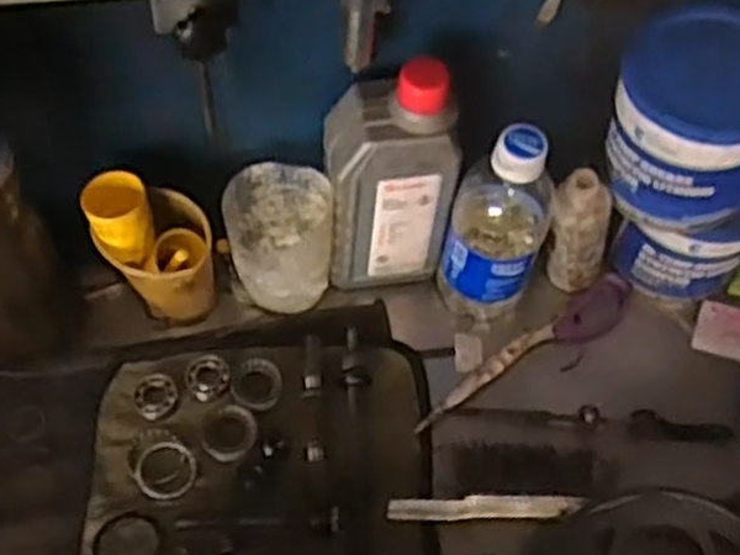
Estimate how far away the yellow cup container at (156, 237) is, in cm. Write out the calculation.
Edge pixels: (96, 175), (210, 312)
Actual span ≈ 11.9 cm
Span in pixels = √((210 − 96)² + (312 − 175)²) = 178 px
Focal length ≈ 940 px
Distance = focal length × actual span ÷ span in pixels = 940 × 11.9 ÷ 178 = 62.8 cm
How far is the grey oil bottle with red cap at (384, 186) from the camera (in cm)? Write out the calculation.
Edge pixels: (404, 62), (417, 281)
Actual span ≈ 14.5 cm
Span in pixels = √((417 − 404)² + (281 − 62)²) = 219 px
Distance = focal length × actual span ÷ span in pixels = 940 × 14.5 ÷ 219 = 62.2 cm
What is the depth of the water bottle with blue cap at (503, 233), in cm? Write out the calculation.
Edge pixels: (528, 122), (471, 316)
Actual span ≈ 13.5 cm
Span in pixels = √((528 − 471)² + (316 − 122)²) = 202 px
Distance = focal length × actual span ÷ span in pixels = 940 × 13.5 ÷ 202 = 62.8 cm
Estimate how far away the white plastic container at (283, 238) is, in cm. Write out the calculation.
Edge pixels: (277, 161), (277, 313)
Actual span ≈ 10.5 cm
Span in pixels = 313 − 161 = 152 px
Distance = focal length × actual span ÷ span in pixels = 940 × 10.5 ÷ 152 = 64.9 cm
